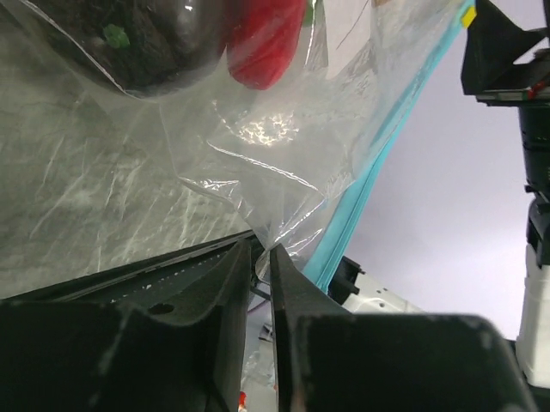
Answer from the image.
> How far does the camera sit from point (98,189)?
approx. 18.0 centimeters
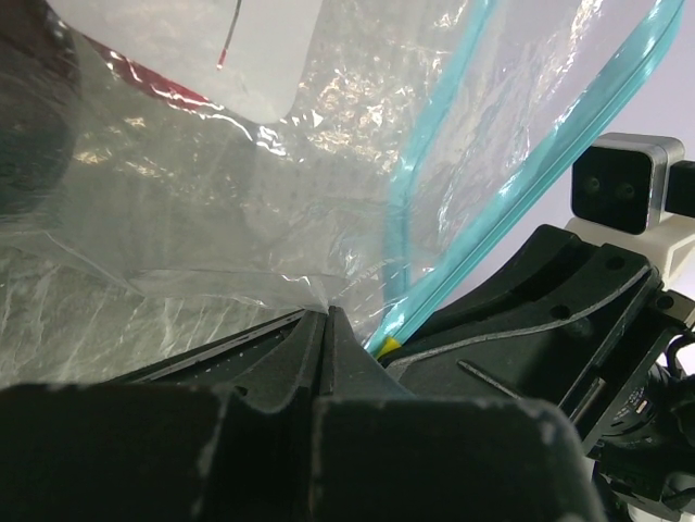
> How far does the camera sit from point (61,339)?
approx. 20.0 centimeters
